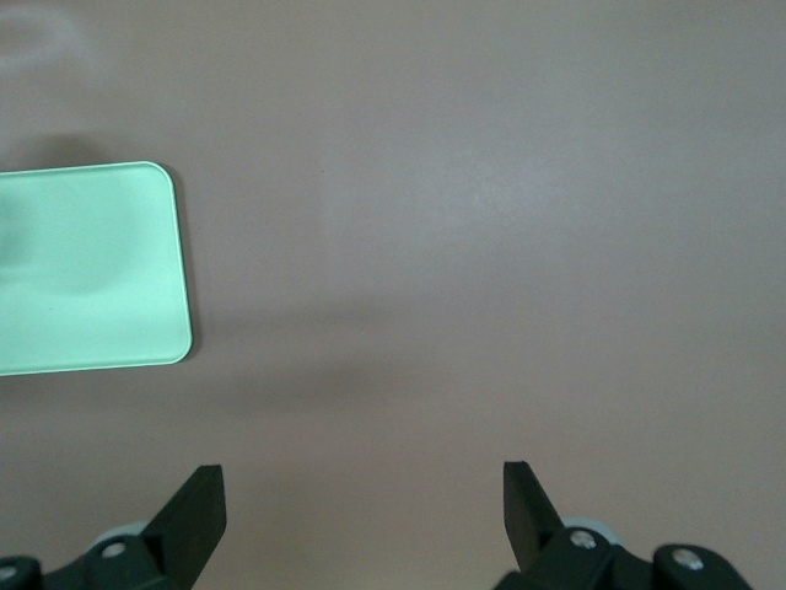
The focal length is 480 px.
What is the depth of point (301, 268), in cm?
62.9
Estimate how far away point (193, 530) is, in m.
0.13
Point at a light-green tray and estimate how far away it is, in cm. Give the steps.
Pixel: (93, 298)
Endpoints: (82, 167), (96, 368)
Size in pixels = √((96 − 82)² + (368 − 167)²) = 201 px
True size ≈ 26.8 cm
Distance from the camera = focal length × true size / size in pixels = 480 × 26.8 / 201 = 64.0 cm
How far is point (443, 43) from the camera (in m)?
0.59
